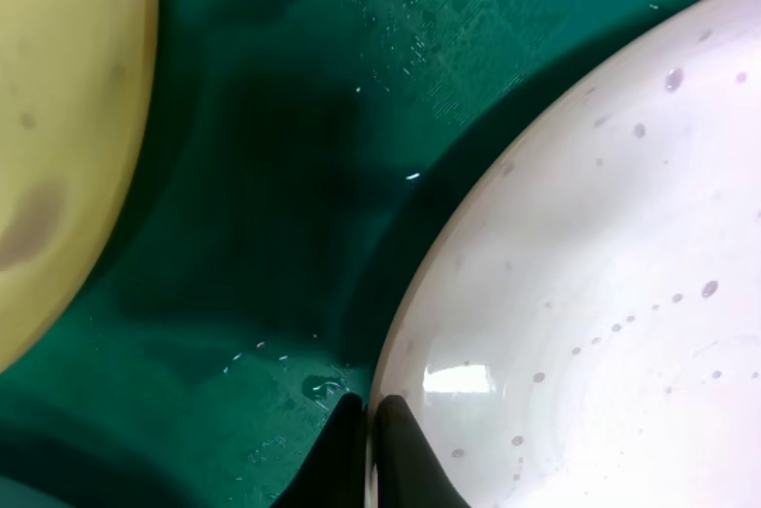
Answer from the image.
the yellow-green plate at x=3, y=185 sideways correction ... 6.8 centimeters to the left.
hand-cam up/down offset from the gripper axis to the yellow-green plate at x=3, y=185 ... 4.7 centimeters up.
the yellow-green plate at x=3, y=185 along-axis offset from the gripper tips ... 1.1 centimeters.
